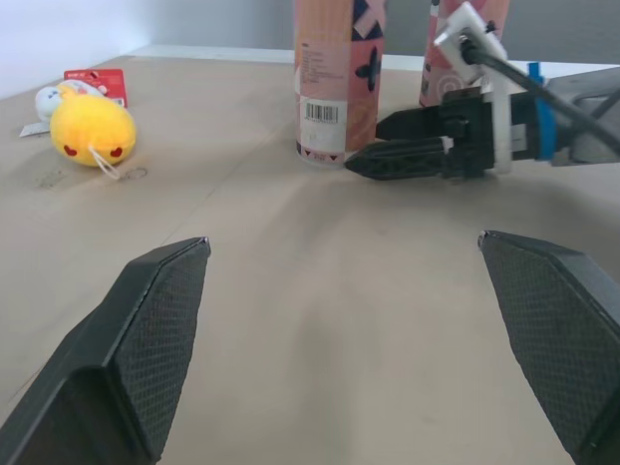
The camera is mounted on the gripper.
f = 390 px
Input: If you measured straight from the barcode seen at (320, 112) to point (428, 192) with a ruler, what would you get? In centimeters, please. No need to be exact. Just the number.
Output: 10
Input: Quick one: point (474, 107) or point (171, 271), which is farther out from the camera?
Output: point (474, 107)
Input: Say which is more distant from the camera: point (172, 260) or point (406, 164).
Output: point (406, 164)
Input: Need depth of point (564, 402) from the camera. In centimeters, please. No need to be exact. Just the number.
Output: 7
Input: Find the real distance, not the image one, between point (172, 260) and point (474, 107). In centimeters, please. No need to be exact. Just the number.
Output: 24
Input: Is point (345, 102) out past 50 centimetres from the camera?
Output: No
